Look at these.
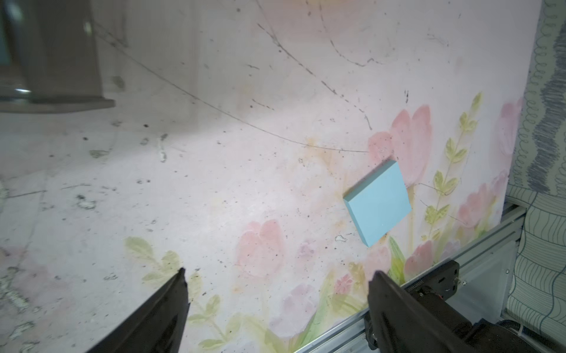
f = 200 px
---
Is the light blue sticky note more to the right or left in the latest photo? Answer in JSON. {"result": "right"}
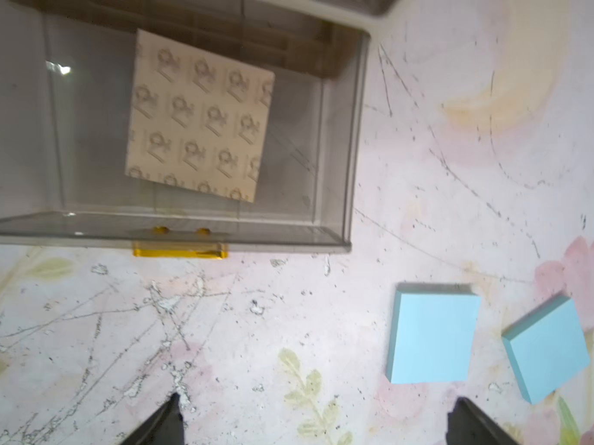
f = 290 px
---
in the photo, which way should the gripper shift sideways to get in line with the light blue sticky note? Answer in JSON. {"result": "right"}
